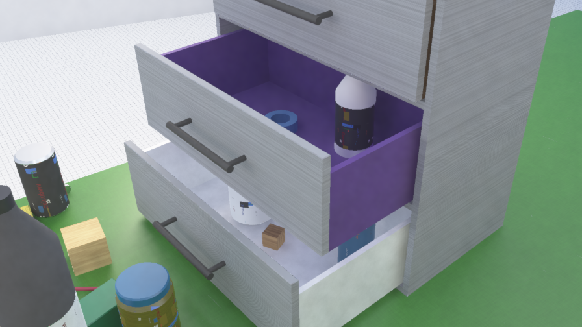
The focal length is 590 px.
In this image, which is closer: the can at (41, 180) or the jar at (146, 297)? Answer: The jar is closer to the camera.
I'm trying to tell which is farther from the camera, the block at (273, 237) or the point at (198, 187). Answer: The point at (198, 187) lies farther out.
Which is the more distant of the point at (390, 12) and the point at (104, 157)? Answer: That would be the point at (104, 157).
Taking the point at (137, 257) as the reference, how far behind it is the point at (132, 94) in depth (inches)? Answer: My estimate is 72.4 inches.
